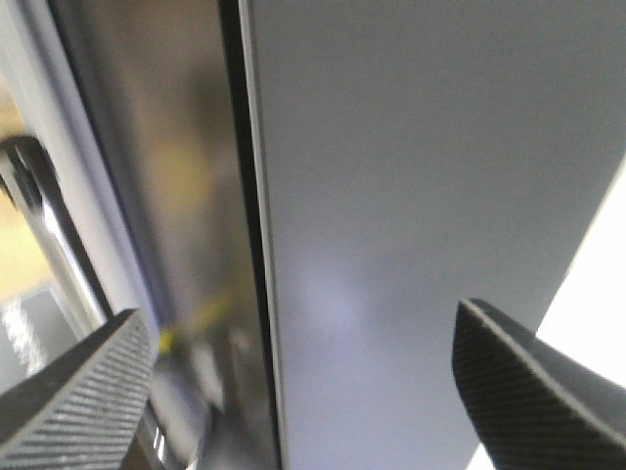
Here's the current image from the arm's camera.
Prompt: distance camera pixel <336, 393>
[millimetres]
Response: 731

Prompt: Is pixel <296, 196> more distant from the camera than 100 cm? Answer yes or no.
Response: no

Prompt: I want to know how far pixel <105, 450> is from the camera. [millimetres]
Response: 93

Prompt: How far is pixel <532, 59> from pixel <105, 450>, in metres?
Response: 0.429

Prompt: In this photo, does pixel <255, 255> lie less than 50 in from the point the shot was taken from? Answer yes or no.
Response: yes

